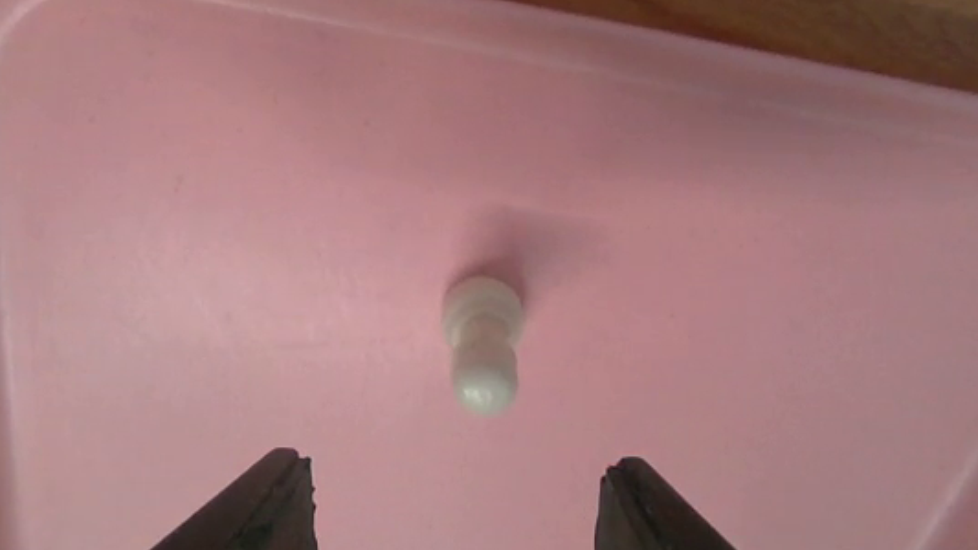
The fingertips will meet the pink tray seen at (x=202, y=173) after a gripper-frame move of 48 mm left, 26 mm up and 50 mm forward.
